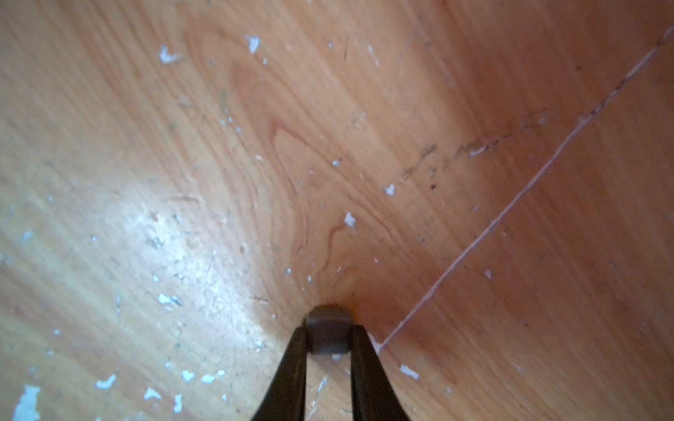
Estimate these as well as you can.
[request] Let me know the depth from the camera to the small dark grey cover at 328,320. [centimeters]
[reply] Approximately 9.2 cm.
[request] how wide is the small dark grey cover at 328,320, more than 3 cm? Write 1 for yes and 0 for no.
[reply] 0
